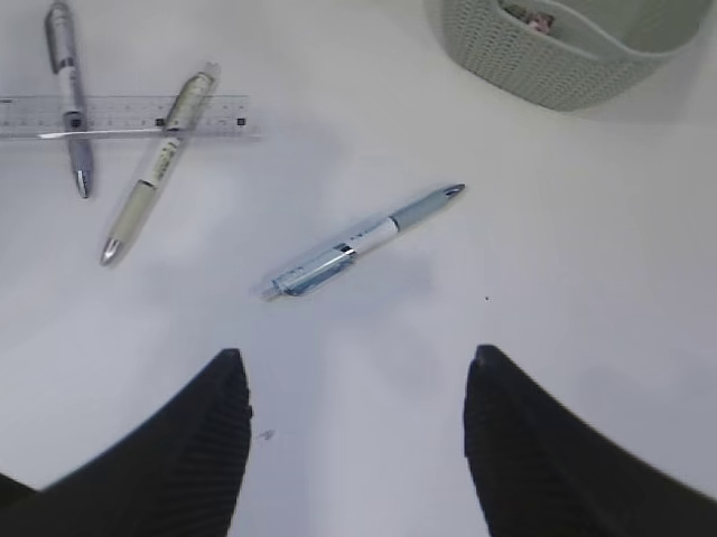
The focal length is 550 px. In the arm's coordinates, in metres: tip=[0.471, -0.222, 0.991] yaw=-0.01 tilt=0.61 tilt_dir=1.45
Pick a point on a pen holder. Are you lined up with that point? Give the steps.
Pen holder: at (603, 45)
Spot straight below the gripper: (321, 351)
Offset right in the image ≈ 0.149 m
Offset up in the image ≈ 0.163 m
Image right, in the arm's axes = (cos(yaw), sin(yaw)) = (cos(-0.01), sin(-0.01)) = (1.000, -0.010)
Image up, in the arm's axes = (-sin(yaw), cos(yaw)) = (0.010, 1.000)
Move = offset right · image right + offset up · image up = 0.149 · (1.000, -0.010) + 0.163 · (0.010, 1.000) = (0.151, 0.162) m
New position = tip + move = (0.471, -0.222) + (0.151, 0.162) = (0.622, -0.060) m
Length of the move = √(0.151² + 0.162²) = 0.221 m
Lined up (within 0.02 m)? 0.221 ≥ 0.02, so no
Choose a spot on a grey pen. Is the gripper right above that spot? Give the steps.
Grey pen: at (312, 273)
Spot straight below the gripper: (321, 351)
Offset right in the image ≈ -0.005 m
Offset up in the image ≈ 0.046 m
Image right, in the arm's axes = (cos(yaw), sin(yaw)) = (cos(-0.01), sin(-0.01)) = (1.000, -0.010)
Image up, in the arm's axes = (-sin(yaw), cos(yaw)) = (0.010, 1.000)
Move = offset right · image right + offset up · image up = -0.005 · (1.000, -0.010) + 0.046 · (0.010, 1.000) = (-0.005, 0.046) m
New position = tip + move = (0.471, -0.222) + (-0.005, 0.046) = (0.466, -0.176) m
Length of the move = √((-0.005)² + 0.046²) = 0.046 m
Lined up (within 0.02 m)? 0.046 ≥ 0.02, so no
